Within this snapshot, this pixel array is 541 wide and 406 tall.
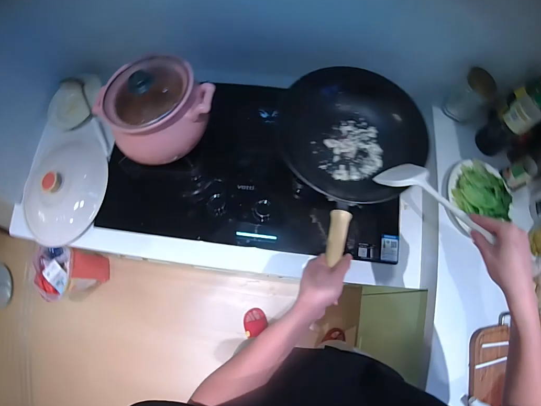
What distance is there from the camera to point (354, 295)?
137.1 cm

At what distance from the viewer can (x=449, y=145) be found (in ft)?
2.412

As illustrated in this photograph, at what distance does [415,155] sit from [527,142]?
15.96 inches

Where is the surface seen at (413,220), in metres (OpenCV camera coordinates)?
(0.354, 0.037, 0.751)

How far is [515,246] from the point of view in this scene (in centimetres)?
33.5

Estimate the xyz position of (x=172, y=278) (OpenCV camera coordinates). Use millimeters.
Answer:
(-439, 323, 1365)

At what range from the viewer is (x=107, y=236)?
0.746 m

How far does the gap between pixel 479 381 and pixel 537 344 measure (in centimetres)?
35.4

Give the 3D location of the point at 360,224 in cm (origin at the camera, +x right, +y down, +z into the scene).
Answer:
(21.8, 5.0, 76.6)

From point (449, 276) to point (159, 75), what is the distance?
2.426 ft

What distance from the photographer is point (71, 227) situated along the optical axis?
727 millimetres

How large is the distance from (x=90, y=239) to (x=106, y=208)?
0.305 ft

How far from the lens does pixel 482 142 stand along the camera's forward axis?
719mm

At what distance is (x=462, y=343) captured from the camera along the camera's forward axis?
599 millimetres

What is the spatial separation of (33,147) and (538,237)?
57.17 inches

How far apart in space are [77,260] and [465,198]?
135.8 cm

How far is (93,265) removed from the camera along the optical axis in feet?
4.150

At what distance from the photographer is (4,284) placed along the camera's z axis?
1315mm
